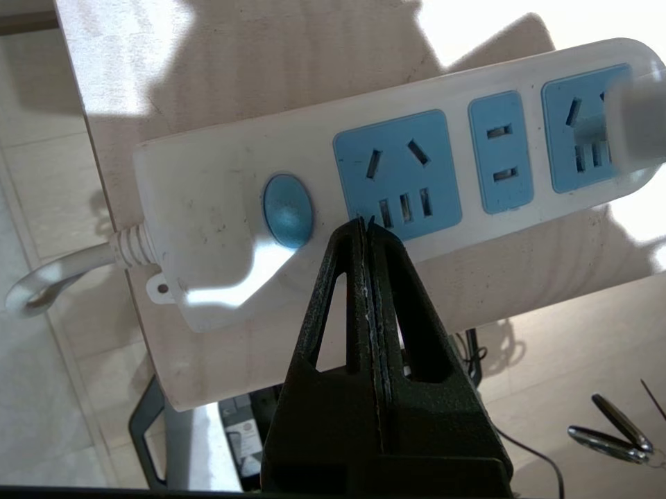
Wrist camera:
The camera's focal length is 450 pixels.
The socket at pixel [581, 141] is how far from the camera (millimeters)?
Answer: 136 millimeters
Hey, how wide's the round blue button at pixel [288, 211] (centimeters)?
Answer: 1.3 centimeters
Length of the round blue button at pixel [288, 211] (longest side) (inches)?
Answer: 0.8 inches
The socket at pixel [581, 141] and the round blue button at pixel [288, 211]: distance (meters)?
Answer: 0.093 meters
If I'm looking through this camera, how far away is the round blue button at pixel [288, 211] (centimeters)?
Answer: 11.9 centimeters
